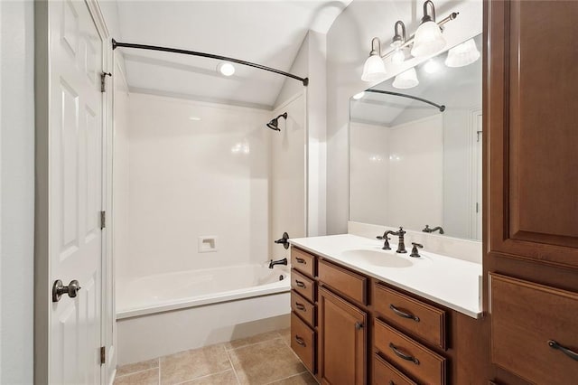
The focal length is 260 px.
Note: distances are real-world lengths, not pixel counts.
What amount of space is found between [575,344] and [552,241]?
0.21 m

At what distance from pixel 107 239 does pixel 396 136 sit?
1.95 m

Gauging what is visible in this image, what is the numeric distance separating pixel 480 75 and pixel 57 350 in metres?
2.03

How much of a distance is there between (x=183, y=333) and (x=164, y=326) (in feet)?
0.49

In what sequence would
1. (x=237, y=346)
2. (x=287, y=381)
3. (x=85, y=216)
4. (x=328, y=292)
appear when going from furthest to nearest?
(x=237, y=346), (x=287, y=381), (x=328, y=292), (x=85, y=216)

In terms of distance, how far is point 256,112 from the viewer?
3.15m

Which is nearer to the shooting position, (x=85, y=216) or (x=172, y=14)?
(x=85, y=216)

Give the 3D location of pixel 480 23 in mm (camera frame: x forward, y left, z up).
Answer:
(1234, -896, 794)

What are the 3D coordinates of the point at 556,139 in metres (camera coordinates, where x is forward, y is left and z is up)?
(0.58, -0.59, 0.12)

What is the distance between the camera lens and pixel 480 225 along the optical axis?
1241mm

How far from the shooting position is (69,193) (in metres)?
1.00

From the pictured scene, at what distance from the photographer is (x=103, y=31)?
1.51m

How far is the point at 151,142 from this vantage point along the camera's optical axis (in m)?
2.71

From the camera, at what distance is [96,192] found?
1.38 m

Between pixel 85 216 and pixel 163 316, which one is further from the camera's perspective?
pixel 163 316

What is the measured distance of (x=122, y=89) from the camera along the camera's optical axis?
2.21m

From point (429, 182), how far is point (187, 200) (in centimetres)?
235

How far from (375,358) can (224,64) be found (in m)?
2.40

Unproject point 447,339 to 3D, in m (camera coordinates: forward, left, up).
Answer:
(0.83, -0.50, -0.47)

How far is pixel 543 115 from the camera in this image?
60 centimetres

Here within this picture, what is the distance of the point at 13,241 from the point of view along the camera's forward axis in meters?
0.62

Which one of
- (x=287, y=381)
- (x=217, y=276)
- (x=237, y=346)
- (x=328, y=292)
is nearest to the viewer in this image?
(x=328, y=292)

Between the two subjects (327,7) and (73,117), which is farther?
(327,7)
